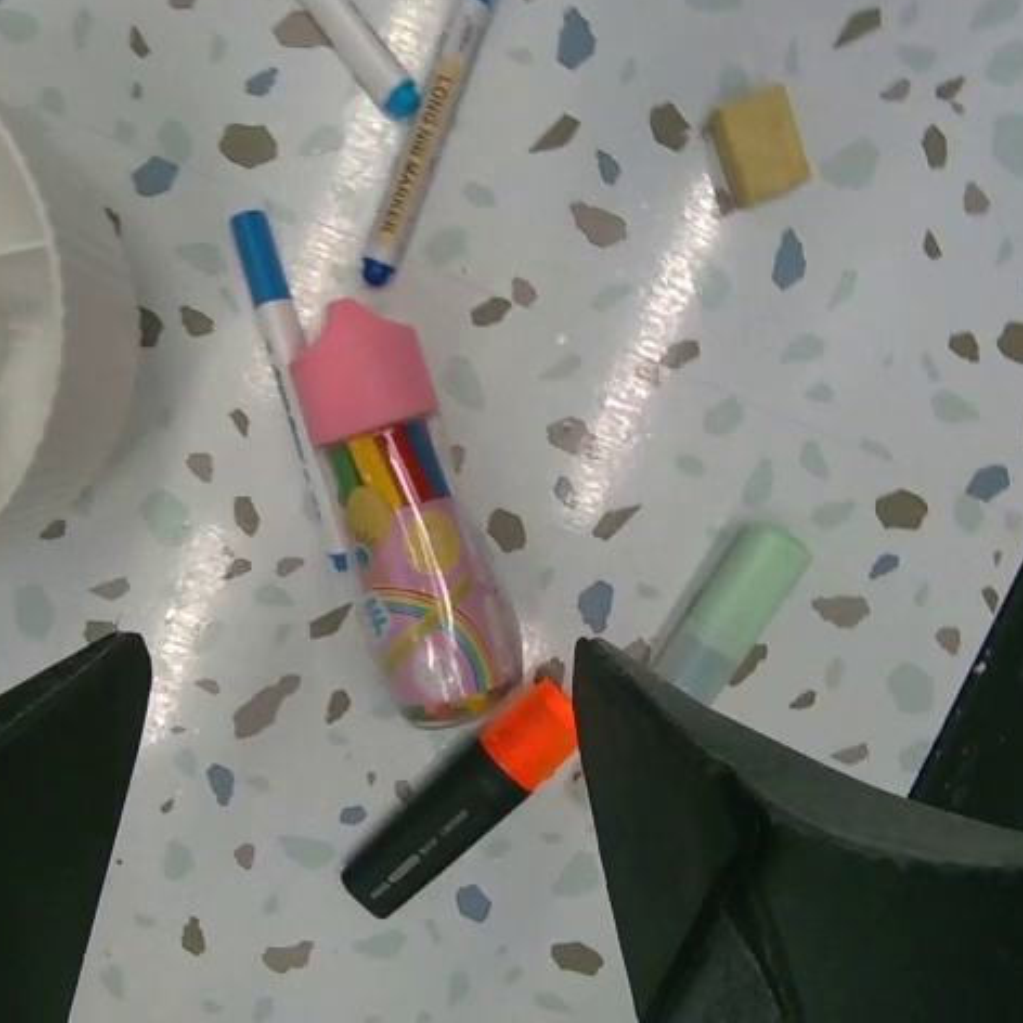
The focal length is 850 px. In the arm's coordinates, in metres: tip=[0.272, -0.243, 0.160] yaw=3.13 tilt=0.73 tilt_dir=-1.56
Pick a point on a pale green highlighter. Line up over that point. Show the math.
Pale green highlighter: pixel (753, 579)
Spot straight below the gripper: (378, 552)
Gap right in the picture ≈ 0.125 m
Gap up in the picture ≈ -0.013 m
Picture right, in the arm's axes = (cos(yaw), sin(yaw)) = (cos(3.13), sin(3.13)) = (-1.000, 0.012)
Picture up, in the arm's axes = (-sin(yaw), cos(yaw)) = (-0.012, -1.000)
Move = gap right × picture right + gap up × picture up = 0.125 × (-1.000, 0.012) + (-0.013) × (-0.012, -1.000) = (-0.125, 0.014) m
Goal = tip + move = (0.272, -0.243) + (-0.125, 0.014) = (0.147, -0.229) m
Distance to move = √((-0.125)² + 0.014²) = 0.126 m
Already lined up (within 0.02 m)? 0.126 ≥ 0.02, so no
